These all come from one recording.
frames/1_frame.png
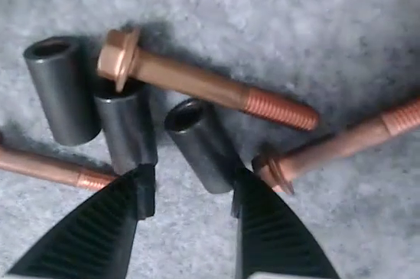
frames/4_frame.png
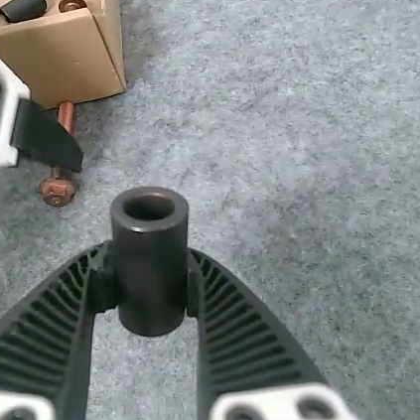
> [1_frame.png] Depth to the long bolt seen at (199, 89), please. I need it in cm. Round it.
It's roughly 11 centimetres from the lens.
